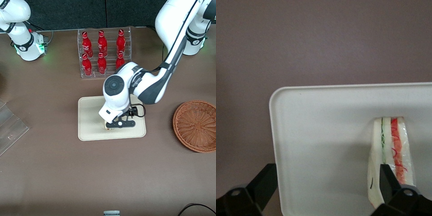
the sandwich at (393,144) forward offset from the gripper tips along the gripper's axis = 0.092 m.
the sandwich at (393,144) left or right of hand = Right.
